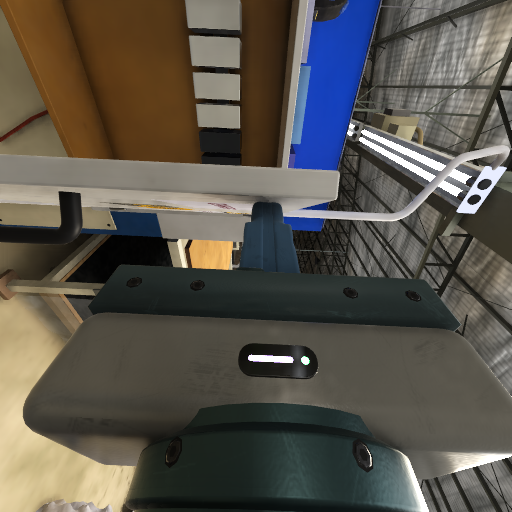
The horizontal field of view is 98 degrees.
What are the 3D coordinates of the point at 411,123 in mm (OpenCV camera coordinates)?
(1189, -1013, 1689)

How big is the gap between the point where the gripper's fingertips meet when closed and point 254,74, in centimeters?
53.0

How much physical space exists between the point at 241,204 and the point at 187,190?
69mm

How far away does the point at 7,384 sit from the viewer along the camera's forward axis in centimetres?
110.8

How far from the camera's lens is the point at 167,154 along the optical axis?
0.63m

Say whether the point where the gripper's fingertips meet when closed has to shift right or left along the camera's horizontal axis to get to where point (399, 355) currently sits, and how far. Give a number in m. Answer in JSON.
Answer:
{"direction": "right", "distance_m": 0.029}

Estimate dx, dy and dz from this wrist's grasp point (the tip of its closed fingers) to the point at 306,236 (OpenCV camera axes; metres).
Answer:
(4.967, -1.891, 21.611)

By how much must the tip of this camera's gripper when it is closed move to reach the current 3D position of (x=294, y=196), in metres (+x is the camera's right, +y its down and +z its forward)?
(0.014, -0.003, -0.039)

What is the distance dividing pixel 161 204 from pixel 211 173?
0.572 feet

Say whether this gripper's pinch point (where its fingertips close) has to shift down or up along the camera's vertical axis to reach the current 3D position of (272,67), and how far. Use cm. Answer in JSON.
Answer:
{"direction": "up", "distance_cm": 40.3}

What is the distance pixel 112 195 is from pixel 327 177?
153 mm

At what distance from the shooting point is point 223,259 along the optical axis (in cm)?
203.2

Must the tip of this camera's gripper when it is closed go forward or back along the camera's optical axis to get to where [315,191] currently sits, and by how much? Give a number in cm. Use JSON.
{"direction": "back", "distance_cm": 3.9}

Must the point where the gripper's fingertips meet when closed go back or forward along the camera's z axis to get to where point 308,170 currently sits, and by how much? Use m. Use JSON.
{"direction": "back", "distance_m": 0.041}

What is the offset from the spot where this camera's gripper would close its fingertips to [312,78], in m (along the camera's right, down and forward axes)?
(0.130, -0.402, 0.377)

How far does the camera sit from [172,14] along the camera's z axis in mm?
460

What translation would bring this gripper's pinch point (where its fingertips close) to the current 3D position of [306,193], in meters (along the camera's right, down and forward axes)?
(0.020, -0.004, -0.039)

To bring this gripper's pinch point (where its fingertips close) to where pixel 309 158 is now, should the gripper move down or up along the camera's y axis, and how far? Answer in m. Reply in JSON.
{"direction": "up", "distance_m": 0.256}

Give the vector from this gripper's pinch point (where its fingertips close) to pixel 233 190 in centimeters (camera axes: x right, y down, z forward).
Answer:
(-2.0, -0.6, -3.9)

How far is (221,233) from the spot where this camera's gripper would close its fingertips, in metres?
0.66
